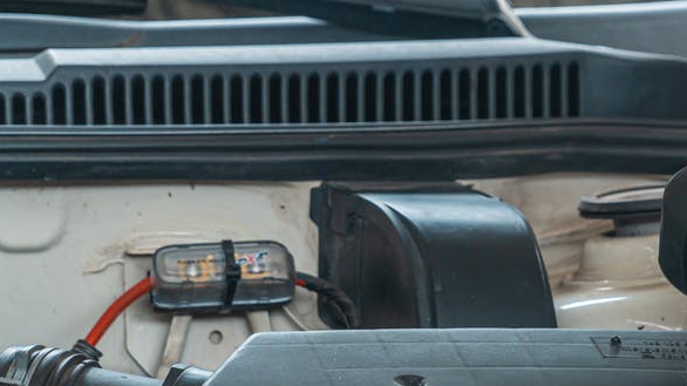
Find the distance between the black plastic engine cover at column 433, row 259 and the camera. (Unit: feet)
Approx. 4.3 feet.
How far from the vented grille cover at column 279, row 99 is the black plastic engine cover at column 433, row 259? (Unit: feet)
Approx. 0.7 feet.
